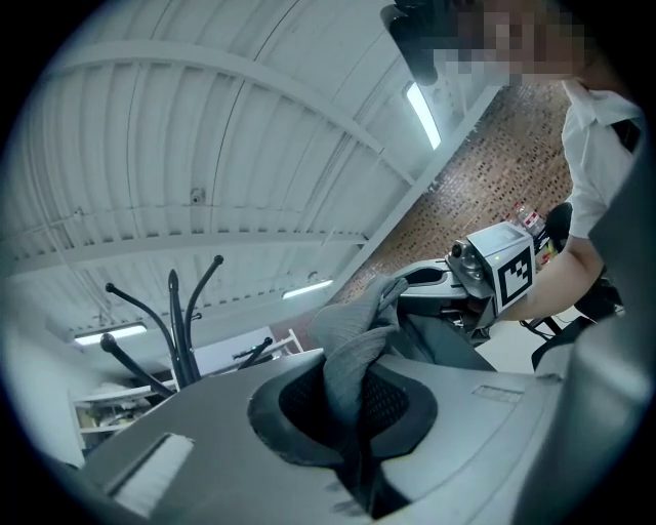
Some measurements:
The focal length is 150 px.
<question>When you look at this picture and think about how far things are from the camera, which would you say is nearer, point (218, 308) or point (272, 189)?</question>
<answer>Point (272, 189).</answer>
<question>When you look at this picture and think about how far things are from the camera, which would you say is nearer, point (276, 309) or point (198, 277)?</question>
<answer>Point (198, 277).</answer>
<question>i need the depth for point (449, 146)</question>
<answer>6.2 ft.</answer>
